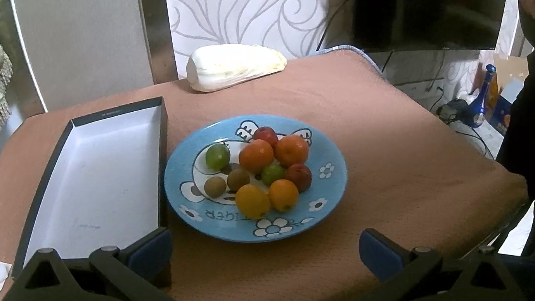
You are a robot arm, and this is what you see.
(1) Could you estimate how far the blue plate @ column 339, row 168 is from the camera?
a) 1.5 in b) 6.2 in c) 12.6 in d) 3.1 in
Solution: c) 12.6 in
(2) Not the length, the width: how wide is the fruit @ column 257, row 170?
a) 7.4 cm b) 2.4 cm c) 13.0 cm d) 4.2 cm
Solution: d) 4.2 cm
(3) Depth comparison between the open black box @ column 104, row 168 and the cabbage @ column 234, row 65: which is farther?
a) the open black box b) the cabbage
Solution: b) the cabbage
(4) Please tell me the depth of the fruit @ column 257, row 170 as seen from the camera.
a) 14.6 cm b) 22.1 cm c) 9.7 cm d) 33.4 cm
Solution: d) 33.4 cm
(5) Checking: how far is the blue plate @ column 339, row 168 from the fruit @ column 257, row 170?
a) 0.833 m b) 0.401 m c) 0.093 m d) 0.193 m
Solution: c) 0.093 m
